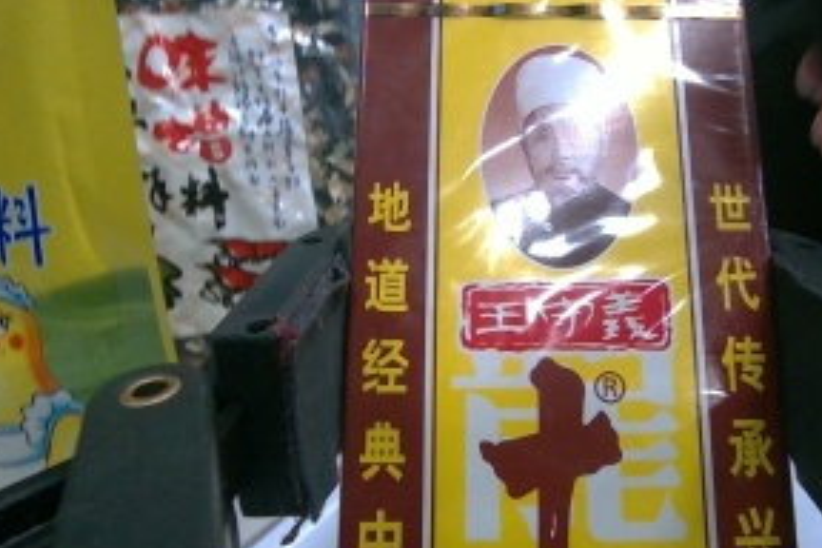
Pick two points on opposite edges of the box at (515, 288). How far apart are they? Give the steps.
Real size ≈ 5.3 cm
Edges: (352, 288), (769, 288)
Apparent size = 769 − 352 = 417 px
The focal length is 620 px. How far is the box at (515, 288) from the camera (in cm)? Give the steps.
Distance from the camera = focal length × real size ÷ apparent size = 620 × 5.3 ÷ 417 = 7.9 cm
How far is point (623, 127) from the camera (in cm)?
8.3
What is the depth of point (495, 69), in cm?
8.4
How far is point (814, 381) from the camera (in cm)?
7.1
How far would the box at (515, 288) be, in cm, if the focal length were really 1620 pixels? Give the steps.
Distance from the camera = focal length × real size ÷ apparent size = 1620 × 5.3 ÷ 417 = 20.6 cm
